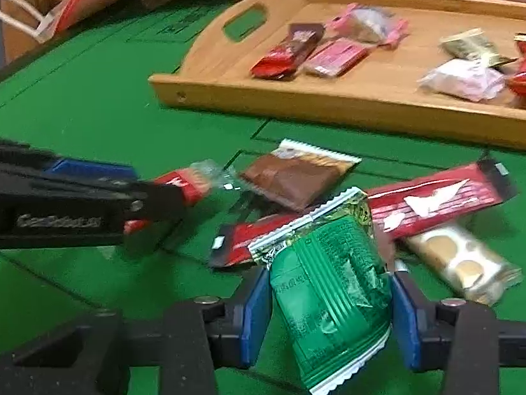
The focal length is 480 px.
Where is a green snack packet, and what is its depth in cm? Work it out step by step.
Location: (330, 283)
Edges: (280, 312), (389, 275)
Span in the image = √((389 - 280)² + (312 - 275)²) = 115 px
Real span ≈ 3.3 cm
Depth = focal length · real span / span in the image = 480 · 3.3 / 115 = 13.8 cm
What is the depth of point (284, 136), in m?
0.33
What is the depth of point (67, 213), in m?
0.14
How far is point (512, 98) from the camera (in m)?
0.33
